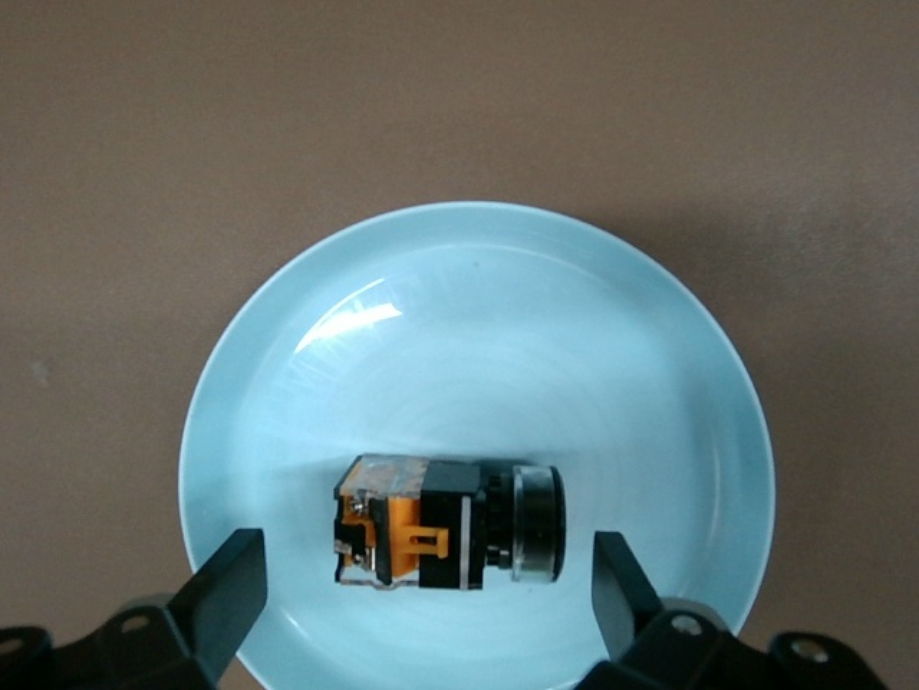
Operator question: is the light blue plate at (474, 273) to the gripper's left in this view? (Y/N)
N.
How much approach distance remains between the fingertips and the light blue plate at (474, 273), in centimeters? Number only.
1.8
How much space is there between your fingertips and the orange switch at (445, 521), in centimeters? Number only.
1.7
